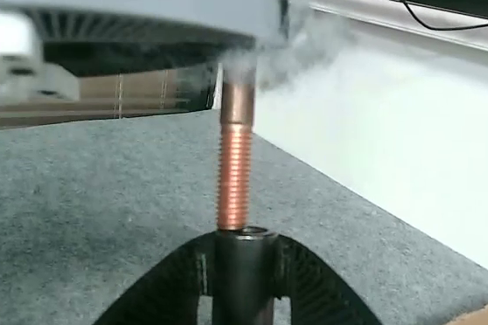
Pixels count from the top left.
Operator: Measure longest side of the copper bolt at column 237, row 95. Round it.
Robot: Roughly 5 centimetres.
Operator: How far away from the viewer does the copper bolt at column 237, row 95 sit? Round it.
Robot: It's 13 centimetres away.
